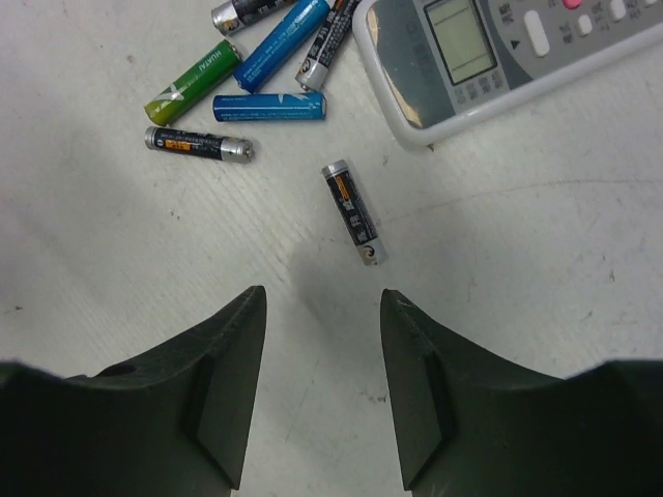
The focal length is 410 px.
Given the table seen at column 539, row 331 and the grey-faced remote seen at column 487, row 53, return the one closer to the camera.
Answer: the grey-faced remote
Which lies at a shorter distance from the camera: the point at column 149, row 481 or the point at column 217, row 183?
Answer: the point at column 149, row 481
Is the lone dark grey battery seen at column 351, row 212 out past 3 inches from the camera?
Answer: yep
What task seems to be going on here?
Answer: The gripper seems to be picking up or sorting batteries.
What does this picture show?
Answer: A black two-fingered gripper is over a pale, scuffed surface with several loose batteries and a white and grey remote control.
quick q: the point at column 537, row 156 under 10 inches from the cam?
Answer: yep
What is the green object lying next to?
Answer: The green battery is lying next to blue batteries.
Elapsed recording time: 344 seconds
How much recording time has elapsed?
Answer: The elapsed recording time is 344 seconds.
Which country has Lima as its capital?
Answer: Lima is the capital of Peru.
